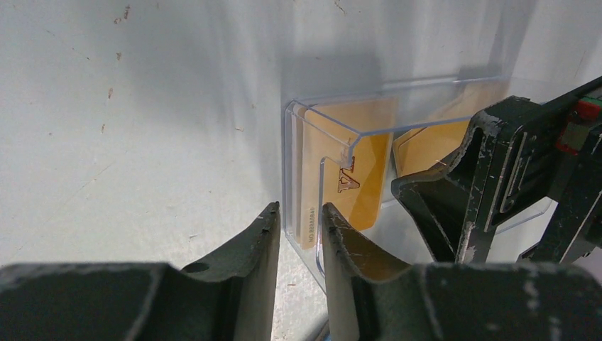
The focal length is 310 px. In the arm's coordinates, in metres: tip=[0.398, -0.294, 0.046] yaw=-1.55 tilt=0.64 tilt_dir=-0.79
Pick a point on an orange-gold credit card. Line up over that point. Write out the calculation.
Orange-gold credit card: pixel (352, 181)
Spot straight below the gripper: (271, 180)
Gap right in the picture ≈ 0.041 m
Gap up in the picture ≈ -0.001 m
Picture right, in the arm's axes = (cos(yaw), sin(yaw)) = (cos(-1.55), sin(-1.55)) = (0.021, -1.000)
Picture up, in the arm's axes = (-sin(yaw), cos(yaw)) = (1.000, 0.021)
Move = gap right · picture right + gap up · picture up = 0.041 · (0.021, -1.000) + (-0.001) · (1.000, 0.021) = (0.000, -0.041) m
New position = tip + move = (0.398, -0.294) + (0.000, -0.041) = (0.398, -0.335) m
Length of the move = √(0.000² + (-0.041)²) = 0.041 m
Lined up before moving (within 0.02 m)? 0.041 ≥ 0.02, so no
